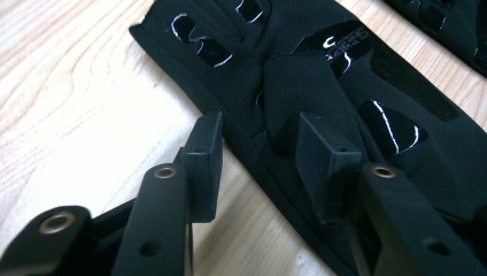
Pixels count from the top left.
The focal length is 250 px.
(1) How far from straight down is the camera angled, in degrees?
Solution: 19
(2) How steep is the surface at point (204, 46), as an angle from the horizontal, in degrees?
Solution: 9
